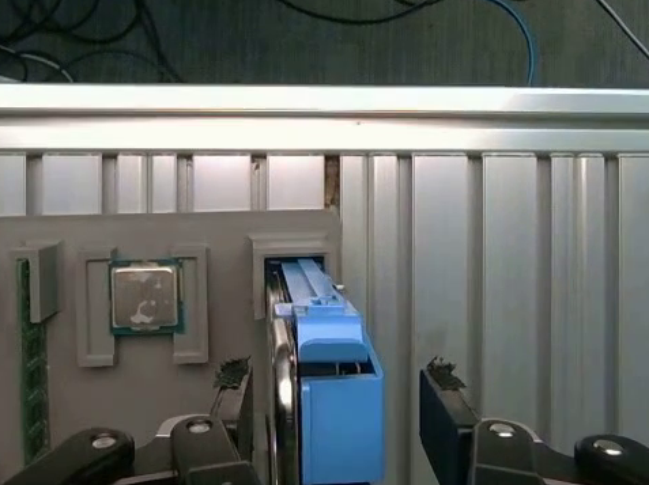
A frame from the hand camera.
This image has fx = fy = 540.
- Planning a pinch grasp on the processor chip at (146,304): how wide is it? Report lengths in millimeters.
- Approx. 33 millimeters.
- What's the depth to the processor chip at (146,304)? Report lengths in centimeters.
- Approx. 26.4 centimeters.
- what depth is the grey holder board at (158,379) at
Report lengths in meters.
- Approx. 0.276 meters.
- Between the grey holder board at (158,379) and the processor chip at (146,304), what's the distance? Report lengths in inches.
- Approx. 1.7 inches.
